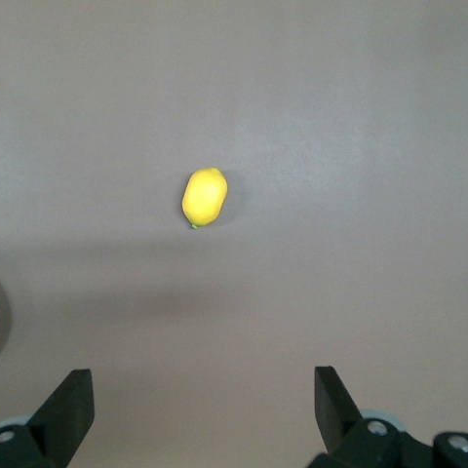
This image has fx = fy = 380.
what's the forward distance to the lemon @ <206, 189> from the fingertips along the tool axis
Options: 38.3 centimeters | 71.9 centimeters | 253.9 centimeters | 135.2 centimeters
38.3 centimeters
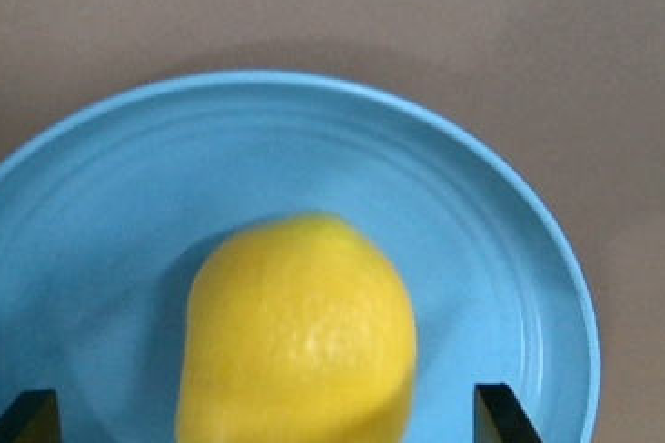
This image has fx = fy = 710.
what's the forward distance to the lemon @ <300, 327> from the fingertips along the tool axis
1.4 centimeters.
